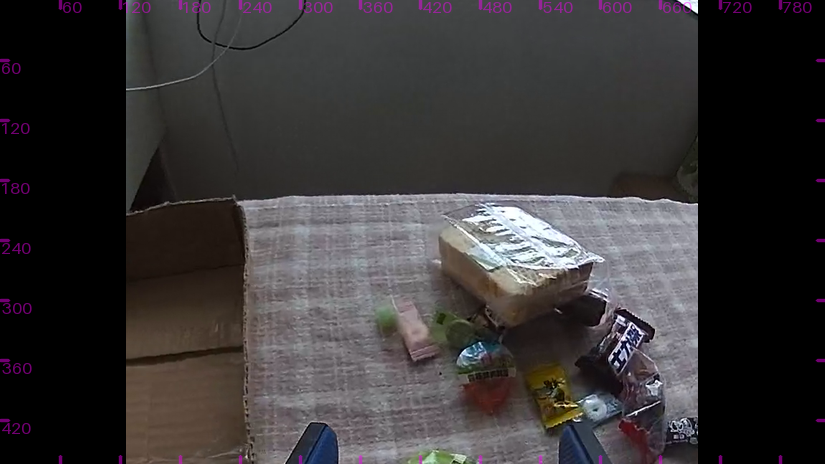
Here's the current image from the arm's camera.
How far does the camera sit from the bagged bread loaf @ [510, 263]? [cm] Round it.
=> 28
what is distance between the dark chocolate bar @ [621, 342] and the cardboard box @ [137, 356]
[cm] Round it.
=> 36
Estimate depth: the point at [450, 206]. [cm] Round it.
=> 41
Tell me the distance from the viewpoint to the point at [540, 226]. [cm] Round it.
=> 33
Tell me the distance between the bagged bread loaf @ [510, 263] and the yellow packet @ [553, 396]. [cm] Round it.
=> 10
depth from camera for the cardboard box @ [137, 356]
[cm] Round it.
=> 27
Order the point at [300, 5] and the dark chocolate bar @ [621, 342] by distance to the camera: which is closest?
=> dark chocolate bar @ [621, 342]
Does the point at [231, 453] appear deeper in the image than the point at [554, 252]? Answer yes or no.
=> No
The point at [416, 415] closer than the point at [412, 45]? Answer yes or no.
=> Yes
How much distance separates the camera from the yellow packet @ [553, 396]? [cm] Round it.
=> 27
